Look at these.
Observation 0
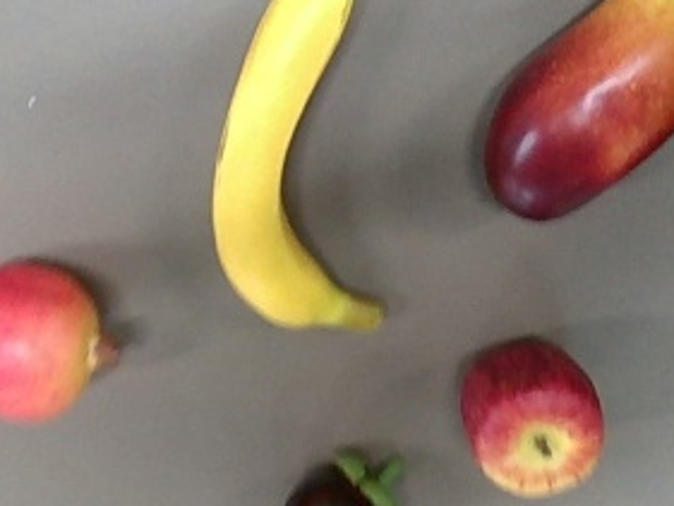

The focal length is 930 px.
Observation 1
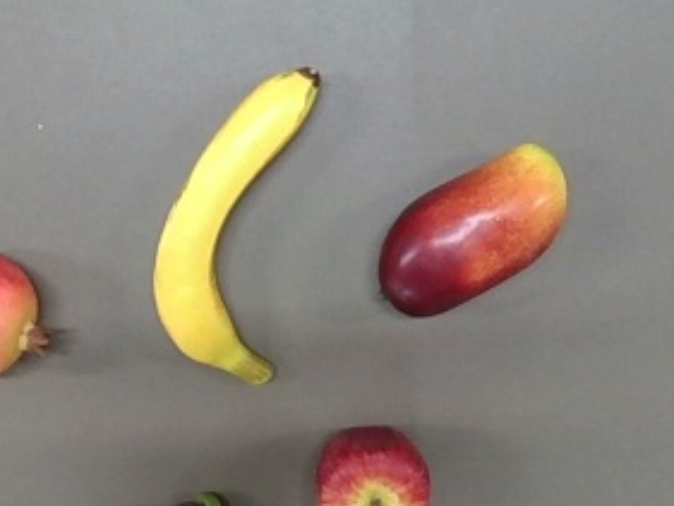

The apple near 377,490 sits 53 cm from the camera.
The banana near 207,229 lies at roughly 53 cm from the camera.
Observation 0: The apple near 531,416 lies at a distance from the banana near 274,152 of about 17 cm.
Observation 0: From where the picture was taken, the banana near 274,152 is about 43 cm away.
